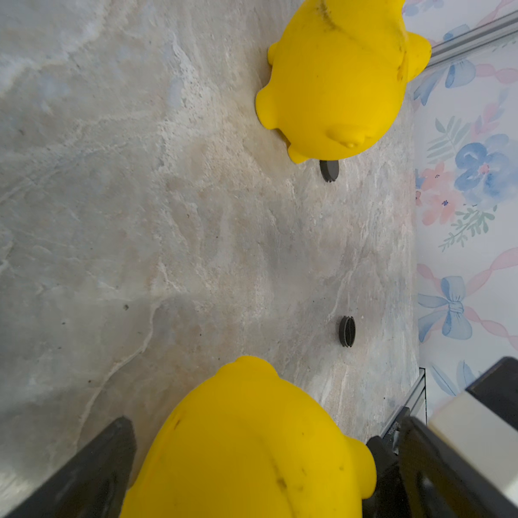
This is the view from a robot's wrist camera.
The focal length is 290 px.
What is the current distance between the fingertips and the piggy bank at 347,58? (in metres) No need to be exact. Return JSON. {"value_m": 0.20}
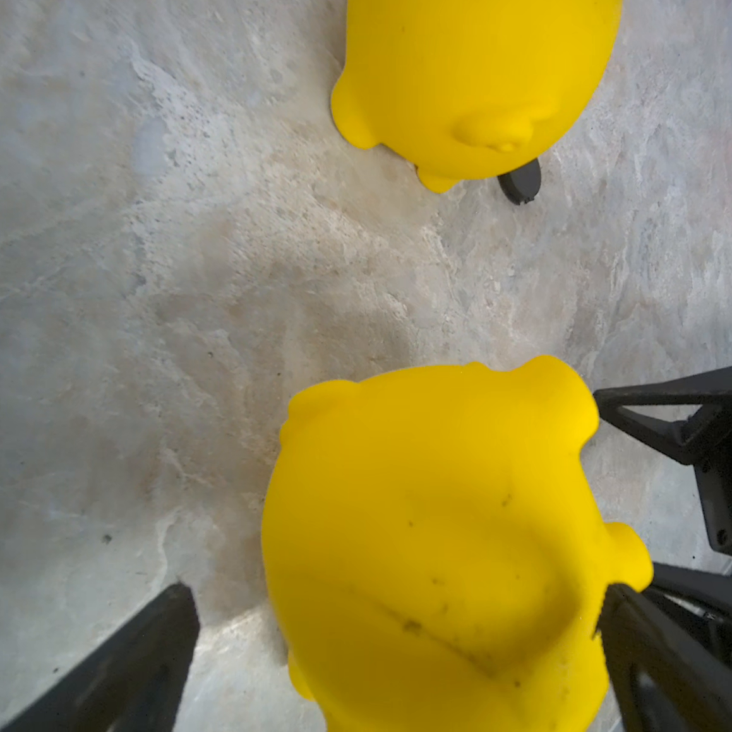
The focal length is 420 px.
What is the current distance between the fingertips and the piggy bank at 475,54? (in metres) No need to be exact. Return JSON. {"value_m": 0.15}
